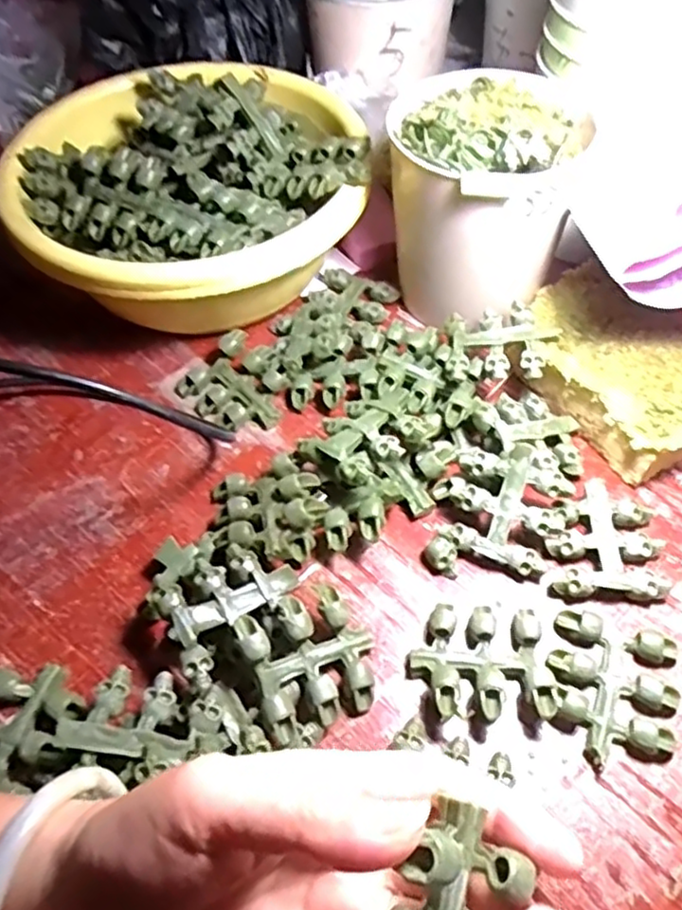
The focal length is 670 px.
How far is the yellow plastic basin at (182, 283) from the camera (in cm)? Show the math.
Edges: (0, 197), (369, 197)
True span ≈ 24.8 cm
Apparent span = 369 − 0 = 369 px
Distance from the camera = focal length × true span / apparent span = 670 × 24.8 / 369 = 45.0 cm
